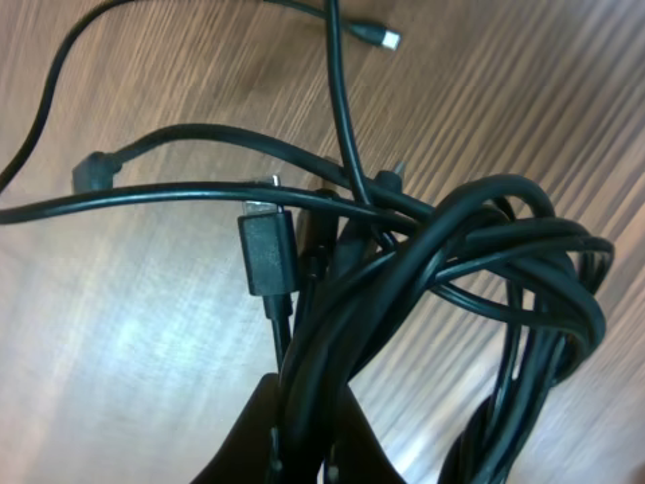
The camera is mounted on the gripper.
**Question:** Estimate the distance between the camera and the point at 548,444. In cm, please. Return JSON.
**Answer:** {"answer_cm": 26.5}

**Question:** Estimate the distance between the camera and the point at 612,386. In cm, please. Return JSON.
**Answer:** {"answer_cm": 25.4}

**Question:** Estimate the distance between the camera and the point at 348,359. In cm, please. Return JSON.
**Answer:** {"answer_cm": 8.4}

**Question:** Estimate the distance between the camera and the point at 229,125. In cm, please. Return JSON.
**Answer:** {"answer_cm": 24.4}

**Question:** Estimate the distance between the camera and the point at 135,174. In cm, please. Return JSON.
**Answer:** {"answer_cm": 25.6}

